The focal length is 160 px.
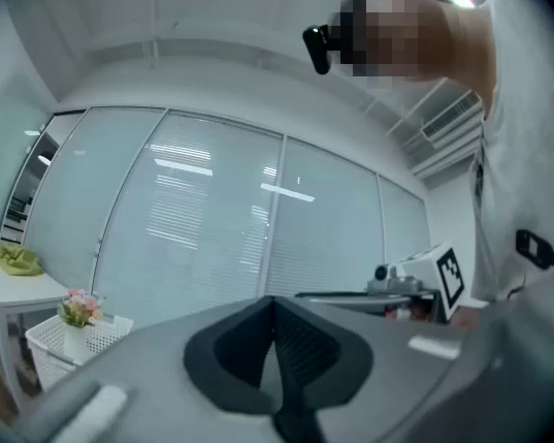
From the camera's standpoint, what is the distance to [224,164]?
42.30 inches

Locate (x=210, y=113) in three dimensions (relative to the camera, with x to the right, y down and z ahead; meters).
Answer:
(-0.567, -0.962, 1.131)

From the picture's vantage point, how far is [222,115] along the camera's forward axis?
1.16 m

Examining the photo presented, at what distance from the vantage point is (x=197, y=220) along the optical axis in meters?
0.93

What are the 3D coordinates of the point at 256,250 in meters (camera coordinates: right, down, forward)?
(-0.132, 0.188, 0.984)

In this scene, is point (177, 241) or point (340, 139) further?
point (340, 139)

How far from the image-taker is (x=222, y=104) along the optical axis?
1.20m

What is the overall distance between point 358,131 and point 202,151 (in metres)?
1.77

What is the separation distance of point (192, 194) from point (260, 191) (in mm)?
478

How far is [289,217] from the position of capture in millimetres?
1105

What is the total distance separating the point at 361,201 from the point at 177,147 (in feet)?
5.37

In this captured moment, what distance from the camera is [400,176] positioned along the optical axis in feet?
5.50

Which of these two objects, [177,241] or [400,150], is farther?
[400,150]

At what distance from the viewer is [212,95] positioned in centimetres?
120.3

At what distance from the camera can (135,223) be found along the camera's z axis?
0.79 m

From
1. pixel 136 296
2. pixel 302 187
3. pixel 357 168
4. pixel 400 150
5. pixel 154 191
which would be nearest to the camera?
pixel 136 296

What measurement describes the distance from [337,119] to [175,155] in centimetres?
176.0

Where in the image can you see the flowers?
(79, 310)
